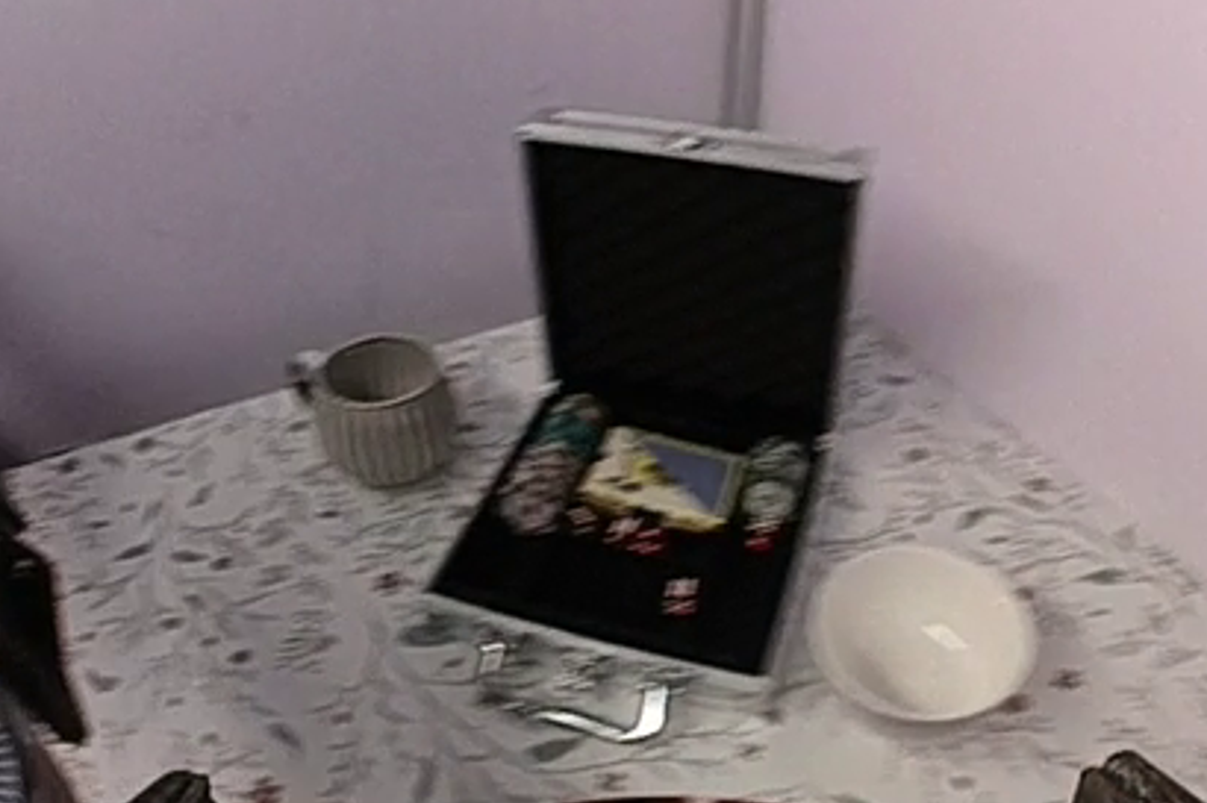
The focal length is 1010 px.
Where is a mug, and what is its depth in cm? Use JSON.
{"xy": [387, 407], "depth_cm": 62.2}
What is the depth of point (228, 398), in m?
0.806
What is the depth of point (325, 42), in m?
0.709
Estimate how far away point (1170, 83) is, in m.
0.525
